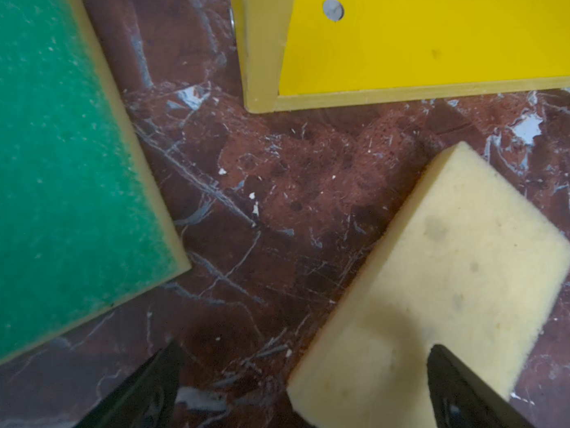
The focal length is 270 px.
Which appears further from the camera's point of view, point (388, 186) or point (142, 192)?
point (388, 186)

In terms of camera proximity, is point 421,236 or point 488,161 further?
point 488,161

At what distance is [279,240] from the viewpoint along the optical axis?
0.386 ft

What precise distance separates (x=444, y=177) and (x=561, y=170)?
0.093 m

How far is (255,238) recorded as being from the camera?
4.59 inches

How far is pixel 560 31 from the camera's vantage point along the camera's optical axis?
0.135 metres

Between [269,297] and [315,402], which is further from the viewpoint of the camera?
[269,297]

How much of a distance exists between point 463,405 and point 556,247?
8.6cm

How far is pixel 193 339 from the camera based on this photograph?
11.0 cm

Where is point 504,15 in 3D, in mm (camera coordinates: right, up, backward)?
(113, 95, -131)

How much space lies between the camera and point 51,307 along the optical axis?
3.47 inches

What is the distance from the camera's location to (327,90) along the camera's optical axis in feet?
0.375

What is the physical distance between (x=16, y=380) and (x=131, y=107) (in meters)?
0.099

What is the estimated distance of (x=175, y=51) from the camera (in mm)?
120

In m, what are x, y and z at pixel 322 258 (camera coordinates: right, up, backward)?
(0.017, -0.018, -0.119)

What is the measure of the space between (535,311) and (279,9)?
5.56 inches

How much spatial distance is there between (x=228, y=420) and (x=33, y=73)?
131 millimetres

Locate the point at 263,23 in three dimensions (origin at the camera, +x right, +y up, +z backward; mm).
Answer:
(-5, 47, -71)

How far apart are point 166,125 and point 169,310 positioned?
0.069 m

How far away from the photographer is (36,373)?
10.3 cm

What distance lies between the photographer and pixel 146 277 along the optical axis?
0.306ft
